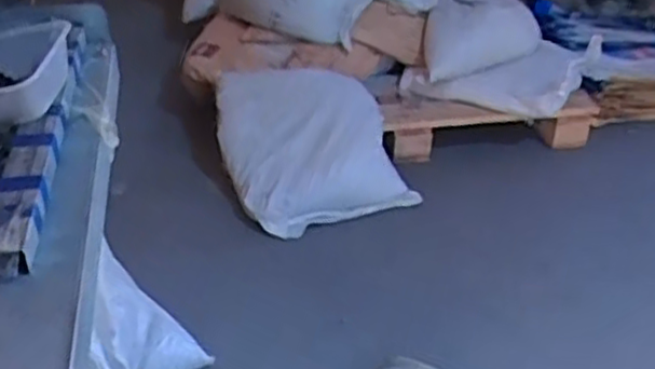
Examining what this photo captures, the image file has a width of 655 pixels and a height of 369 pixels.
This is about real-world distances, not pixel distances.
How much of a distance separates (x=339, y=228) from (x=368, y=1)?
2.014 ft

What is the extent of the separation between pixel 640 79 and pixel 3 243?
2.421 meters

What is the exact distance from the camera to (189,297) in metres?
1.919

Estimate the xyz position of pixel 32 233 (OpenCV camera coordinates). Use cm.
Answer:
(-19.1, 3.2, 50.7)

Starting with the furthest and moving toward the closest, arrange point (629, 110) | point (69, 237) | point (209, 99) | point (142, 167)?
point (629, 110) → point (209, 99) → point (142, 167) → point (69, 237)

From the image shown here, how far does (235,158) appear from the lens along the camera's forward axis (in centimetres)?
186.2

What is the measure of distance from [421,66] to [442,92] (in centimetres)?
10.4

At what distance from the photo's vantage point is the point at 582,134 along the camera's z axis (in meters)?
2.343

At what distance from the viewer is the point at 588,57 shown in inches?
98.41

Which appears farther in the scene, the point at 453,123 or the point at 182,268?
the point at 453,123

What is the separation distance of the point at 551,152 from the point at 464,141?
30.9cm

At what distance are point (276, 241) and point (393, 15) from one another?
69.9 cm

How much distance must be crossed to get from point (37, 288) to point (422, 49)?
177.6 centimetres

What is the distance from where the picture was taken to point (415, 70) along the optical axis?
2.125 m

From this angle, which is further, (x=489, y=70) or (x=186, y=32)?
(x=186, y=32)

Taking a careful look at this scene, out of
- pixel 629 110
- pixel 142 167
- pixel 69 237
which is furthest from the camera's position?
pixel 629 110

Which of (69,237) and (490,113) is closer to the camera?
(69,237)

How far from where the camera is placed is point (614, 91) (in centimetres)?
245.7

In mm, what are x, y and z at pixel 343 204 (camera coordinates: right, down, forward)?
(39, 48, 1885)

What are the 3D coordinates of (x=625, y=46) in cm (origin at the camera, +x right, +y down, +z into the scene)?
(101.0, -46.7, 270.6)

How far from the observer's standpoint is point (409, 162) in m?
2.056

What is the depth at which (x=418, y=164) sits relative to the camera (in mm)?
2046

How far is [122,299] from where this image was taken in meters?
1.433
